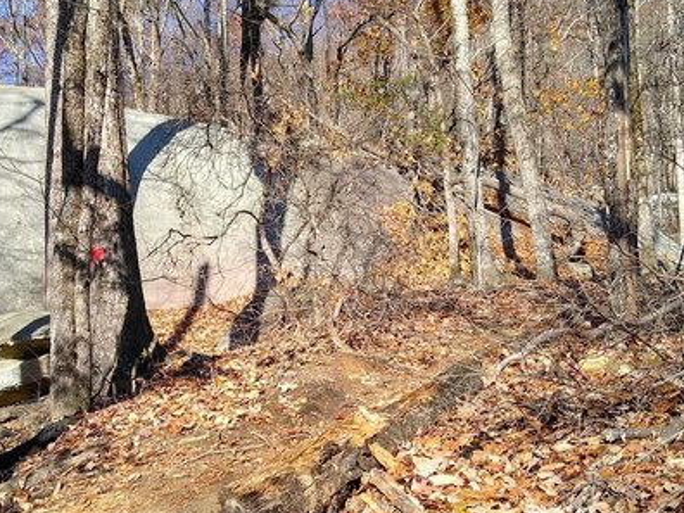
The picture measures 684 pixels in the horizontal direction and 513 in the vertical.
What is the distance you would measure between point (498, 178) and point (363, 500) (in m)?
13.0

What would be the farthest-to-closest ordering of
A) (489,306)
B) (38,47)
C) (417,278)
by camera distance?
(38,47)
(417,278)
(489,306)

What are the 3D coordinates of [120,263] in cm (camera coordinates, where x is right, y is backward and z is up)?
(-232, -981, -7)

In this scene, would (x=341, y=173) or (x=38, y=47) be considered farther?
(x=38, y=47)

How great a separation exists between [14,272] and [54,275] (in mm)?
4190

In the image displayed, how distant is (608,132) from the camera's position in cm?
1103

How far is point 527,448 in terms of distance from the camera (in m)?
6.09

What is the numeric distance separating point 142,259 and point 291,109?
3225 mm

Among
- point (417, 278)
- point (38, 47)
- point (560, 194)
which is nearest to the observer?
point (417, 278)

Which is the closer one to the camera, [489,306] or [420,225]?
[489,306]

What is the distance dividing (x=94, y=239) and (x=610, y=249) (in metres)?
5.24

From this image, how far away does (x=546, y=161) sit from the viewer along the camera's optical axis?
22415mm

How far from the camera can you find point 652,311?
252 inches

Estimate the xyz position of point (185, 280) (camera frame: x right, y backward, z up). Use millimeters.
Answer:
(-2441, -14731, -377)

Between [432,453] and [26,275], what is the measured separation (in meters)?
9.10

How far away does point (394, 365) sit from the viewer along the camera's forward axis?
383 inches

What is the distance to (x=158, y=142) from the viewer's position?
1586 cm

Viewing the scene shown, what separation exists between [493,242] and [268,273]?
14.3 ft

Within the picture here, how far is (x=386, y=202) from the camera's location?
1578 cm

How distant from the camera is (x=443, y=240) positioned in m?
16.1

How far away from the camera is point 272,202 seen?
14.8m

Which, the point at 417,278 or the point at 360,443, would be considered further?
the point at 417,278

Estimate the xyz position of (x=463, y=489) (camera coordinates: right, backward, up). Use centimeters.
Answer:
(72, -564, -138)
